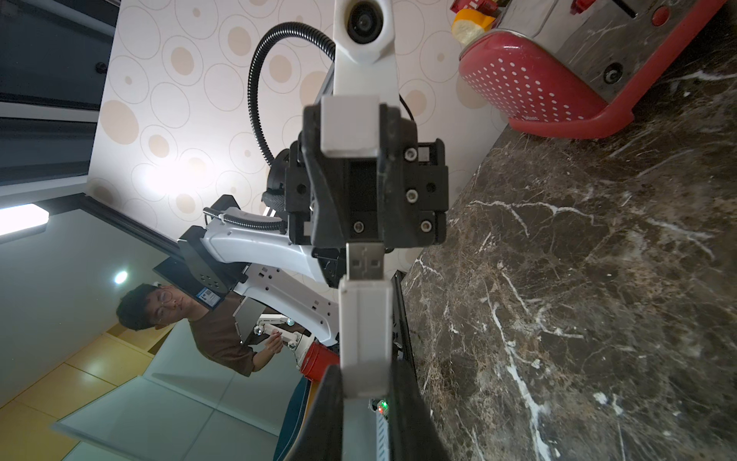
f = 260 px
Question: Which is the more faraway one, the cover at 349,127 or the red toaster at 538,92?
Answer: the red toaster

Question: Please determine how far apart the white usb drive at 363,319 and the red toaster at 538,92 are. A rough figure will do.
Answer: 0.38 metres

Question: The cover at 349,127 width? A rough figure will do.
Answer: 0.02 metres

